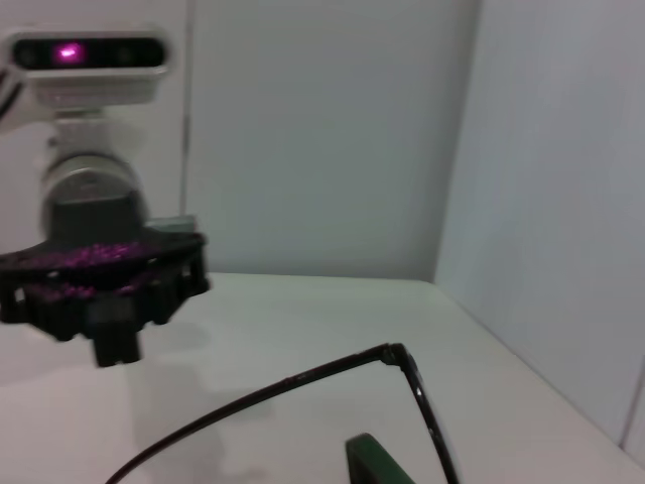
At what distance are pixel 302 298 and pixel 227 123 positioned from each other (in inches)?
9.63

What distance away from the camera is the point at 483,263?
2.562ft

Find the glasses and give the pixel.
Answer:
(293, 381)

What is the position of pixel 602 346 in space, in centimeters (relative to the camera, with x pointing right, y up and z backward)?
(25.4, -9.5, -57.3)

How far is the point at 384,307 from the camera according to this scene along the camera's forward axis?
80.9 cm

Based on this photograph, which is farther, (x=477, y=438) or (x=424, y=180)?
(x=424, y=180)

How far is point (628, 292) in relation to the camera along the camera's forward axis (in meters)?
0.545

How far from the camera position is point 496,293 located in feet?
2.459

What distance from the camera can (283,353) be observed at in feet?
2.101

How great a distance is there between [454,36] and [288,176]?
0.949 ft

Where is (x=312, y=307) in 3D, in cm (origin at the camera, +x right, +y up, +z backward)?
(-2.1, -8.0, -77.0)

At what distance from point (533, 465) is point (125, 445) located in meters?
0.333

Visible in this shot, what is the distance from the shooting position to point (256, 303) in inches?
29.69

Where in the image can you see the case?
[372, 463]

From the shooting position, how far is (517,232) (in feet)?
2.331

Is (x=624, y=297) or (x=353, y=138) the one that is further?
(x=353, y=138)

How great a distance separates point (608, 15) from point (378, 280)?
463mm

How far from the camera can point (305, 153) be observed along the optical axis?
2.697 ft
